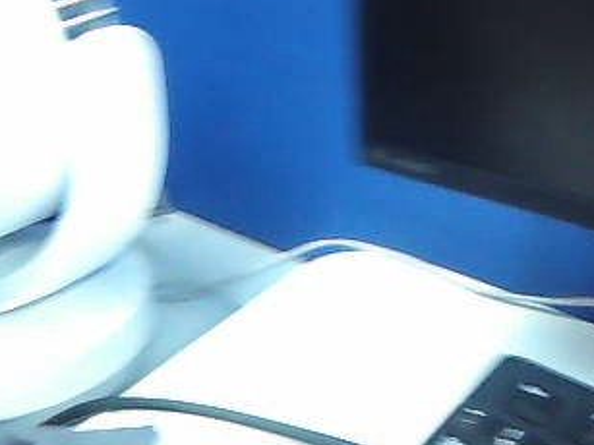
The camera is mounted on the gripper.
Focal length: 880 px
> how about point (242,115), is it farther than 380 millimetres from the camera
Yep.
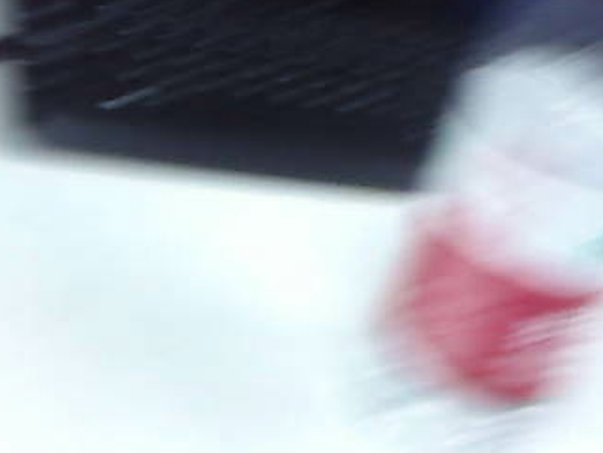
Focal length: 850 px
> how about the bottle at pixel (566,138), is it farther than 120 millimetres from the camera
Yep.
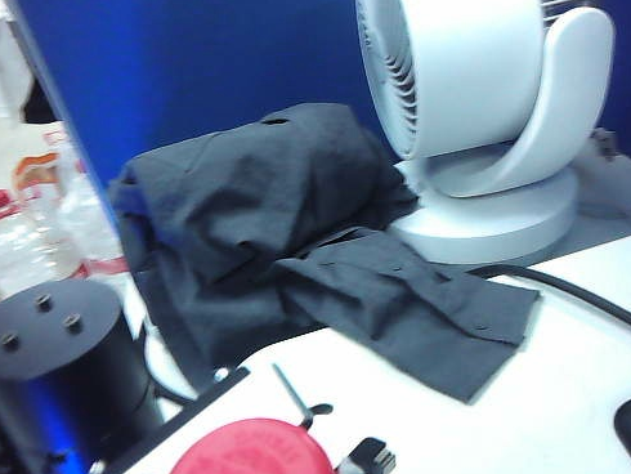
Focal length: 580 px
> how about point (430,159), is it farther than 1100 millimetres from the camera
Nope.
